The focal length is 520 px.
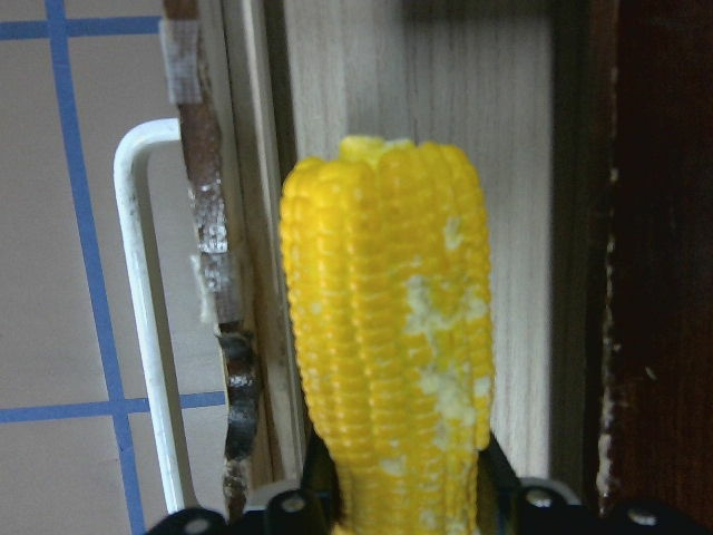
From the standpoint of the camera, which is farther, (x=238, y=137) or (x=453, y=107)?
(x=453, y=107)

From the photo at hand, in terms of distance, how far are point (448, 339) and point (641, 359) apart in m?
0.059

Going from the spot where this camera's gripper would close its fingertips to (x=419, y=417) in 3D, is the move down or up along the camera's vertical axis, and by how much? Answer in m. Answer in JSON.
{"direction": "up", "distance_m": 0.022}

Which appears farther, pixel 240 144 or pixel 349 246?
pixel 240 144

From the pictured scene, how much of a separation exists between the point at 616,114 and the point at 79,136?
301 millimetres

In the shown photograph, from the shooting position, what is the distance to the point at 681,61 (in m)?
0.125

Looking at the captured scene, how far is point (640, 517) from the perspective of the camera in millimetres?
104

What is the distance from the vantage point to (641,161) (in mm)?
129

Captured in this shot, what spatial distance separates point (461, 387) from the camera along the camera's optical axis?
125 millimetres

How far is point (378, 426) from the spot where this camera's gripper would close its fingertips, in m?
0.044

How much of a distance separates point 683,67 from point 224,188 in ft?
0.395

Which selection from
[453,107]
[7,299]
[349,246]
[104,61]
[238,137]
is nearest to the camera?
[349,246]

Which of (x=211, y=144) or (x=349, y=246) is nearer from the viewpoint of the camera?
(x=349, y=246)

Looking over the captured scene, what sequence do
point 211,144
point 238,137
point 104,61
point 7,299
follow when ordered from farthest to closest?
1. point 7,299
2. point 104,61
3. point 238,137
4. point 211,144

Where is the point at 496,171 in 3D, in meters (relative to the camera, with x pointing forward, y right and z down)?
(0.214, 0.057, -0.041)

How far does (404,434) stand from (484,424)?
0.86 inches

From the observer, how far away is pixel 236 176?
15.7 cm

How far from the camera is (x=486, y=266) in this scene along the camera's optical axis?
0.402ft

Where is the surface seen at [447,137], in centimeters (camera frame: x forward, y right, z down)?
(21.0, 3.6, -5.4)

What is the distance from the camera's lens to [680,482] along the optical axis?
14.9cm

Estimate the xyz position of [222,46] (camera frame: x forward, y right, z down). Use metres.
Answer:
(0.154, -0.041, -0.067)

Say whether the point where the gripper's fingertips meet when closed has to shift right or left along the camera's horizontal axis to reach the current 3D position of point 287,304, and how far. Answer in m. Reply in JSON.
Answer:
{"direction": "left", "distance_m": 0.037}

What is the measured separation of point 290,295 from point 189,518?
0.052m

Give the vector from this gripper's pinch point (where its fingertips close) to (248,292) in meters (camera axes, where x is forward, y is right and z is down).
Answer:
(0.003, -0.047, -0.050)

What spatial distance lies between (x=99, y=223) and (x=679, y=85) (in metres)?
0.313

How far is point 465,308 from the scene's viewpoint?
0.121 meters

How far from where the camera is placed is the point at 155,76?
1.016 feet
